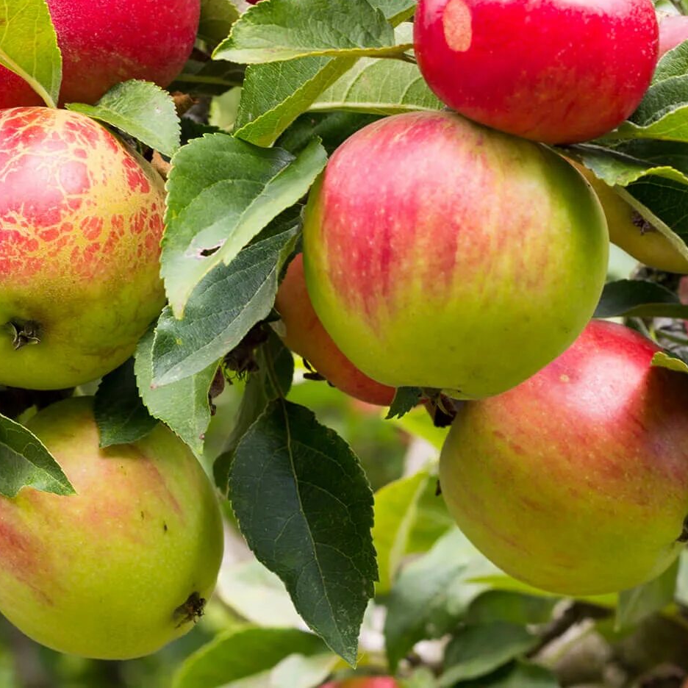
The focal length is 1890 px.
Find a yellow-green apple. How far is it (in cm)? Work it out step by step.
Location: (452, 253)
Edge pixels: (307, 216), (597, 292)
Size in the image = sqrt((597 - 307)^2 + (292 - 216)^2) = 300 px
Real size ≈ 6.7 cm
Depth = focal length * real size / size in the image = 1890 * 6.7 / 300 = 42.2 cm
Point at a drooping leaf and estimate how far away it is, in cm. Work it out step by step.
Location: (307, 520)
Edge pixels: (270, 402), (354, 659)
Size in the image = sqrt((354 - 270)^2 + (659 - 402)^2) = 270 px
Real size ≈ 6.9 cm
Depth = focal length * real size / size in the image = 1890 * 6.9 / 270 = 48.3 cm
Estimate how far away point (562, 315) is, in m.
0.42
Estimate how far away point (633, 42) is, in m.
0.42
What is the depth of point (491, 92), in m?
0.42
